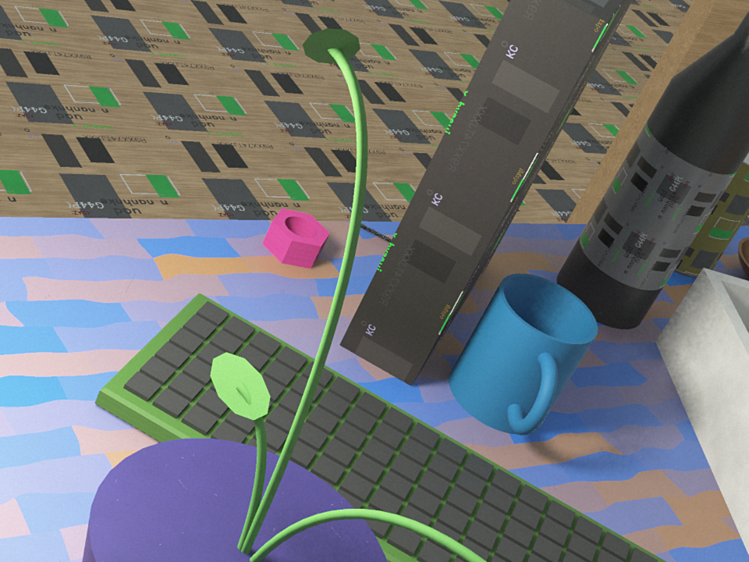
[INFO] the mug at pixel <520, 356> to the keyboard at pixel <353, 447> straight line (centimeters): 14
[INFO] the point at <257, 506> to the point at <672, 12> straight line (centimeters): 457
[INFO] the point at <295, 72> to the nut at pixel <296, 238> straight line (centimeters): 242
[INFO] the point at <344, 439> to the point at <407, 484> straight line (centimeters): 5
